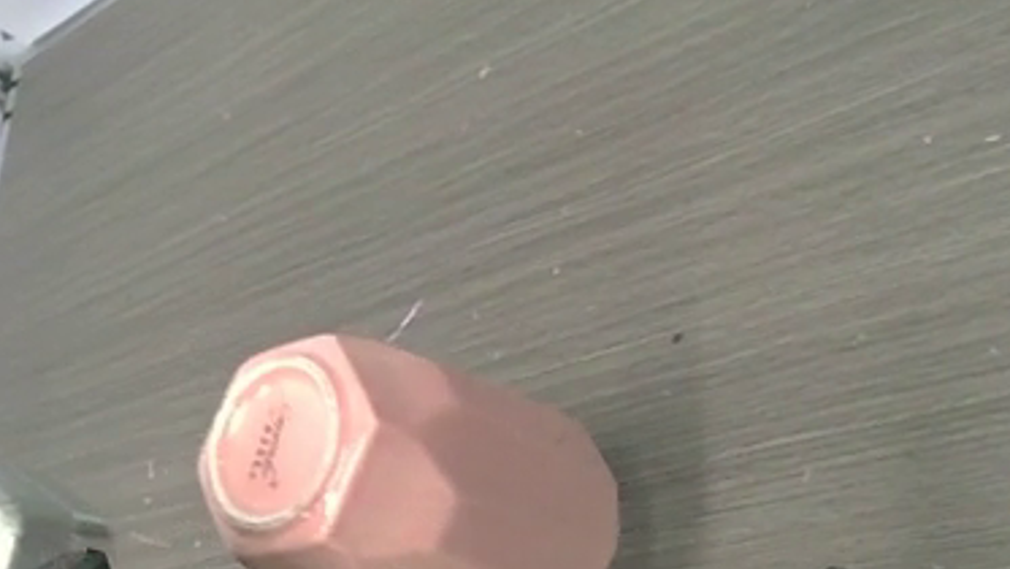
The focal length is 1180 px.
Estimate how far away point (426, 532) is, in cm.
30.4
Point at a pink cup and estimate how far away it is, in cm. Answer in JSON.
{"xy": [412, 491], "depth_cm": 30.0}
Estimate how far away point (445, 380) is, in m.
0.323
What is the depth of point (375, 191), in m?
0.571
